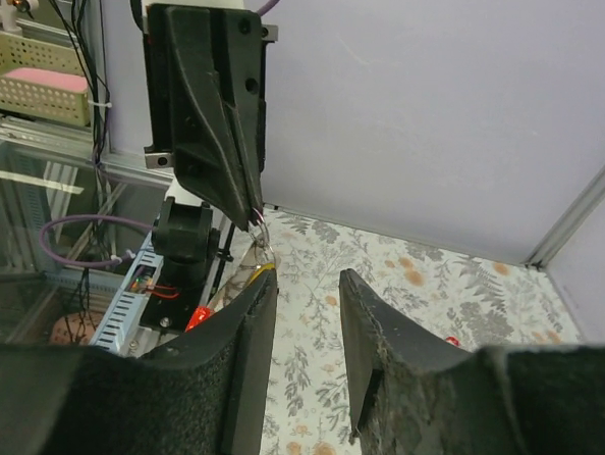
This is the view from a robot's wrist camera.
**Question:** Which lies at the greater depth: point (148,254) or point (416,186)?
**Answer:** point (416,186)

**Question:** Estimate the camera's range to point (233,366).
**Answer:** about 7.3 cm

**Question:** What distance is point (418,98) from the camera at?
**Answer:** about 73.5 cm

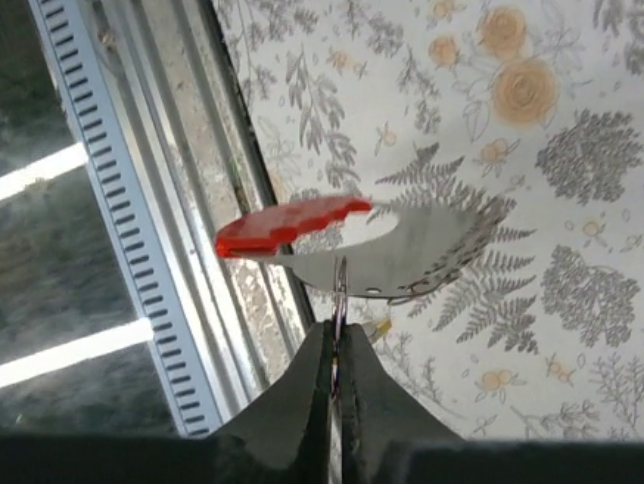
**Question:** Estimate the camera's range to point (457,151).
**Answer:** about 38.1 cm

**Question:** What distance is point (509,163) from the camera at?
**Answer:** about 37.3 cm

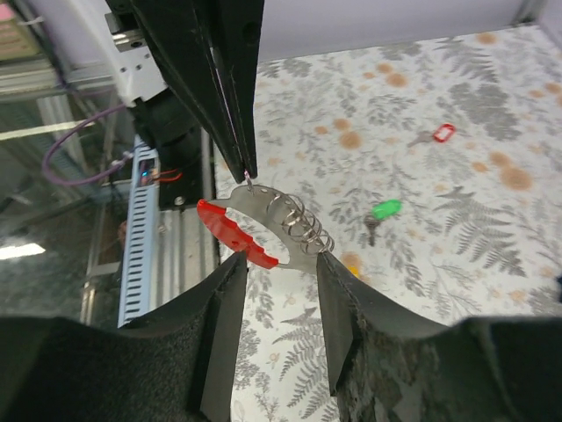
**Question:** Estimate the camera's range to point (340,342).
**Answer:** about 9.4 cm

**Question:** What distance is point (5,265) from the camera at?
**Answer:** about 50.0 cm

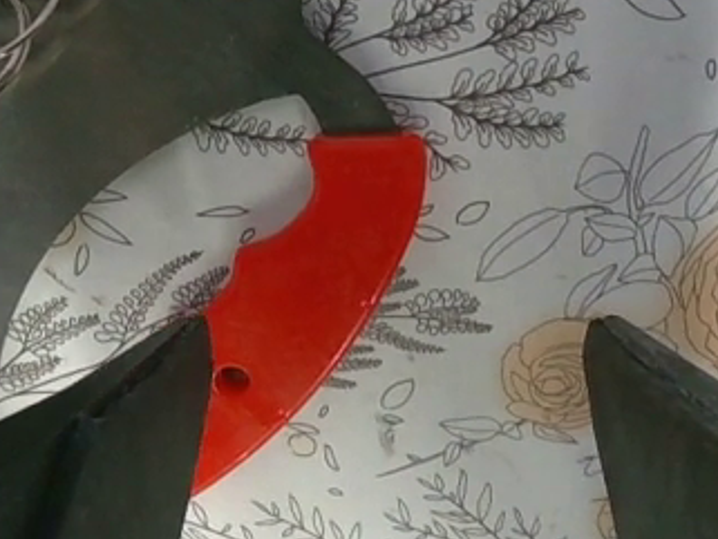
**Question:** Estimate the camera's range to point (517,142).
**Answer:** about 15.2 cm

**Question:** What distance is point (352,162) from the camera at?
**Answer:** about 15.3 cm

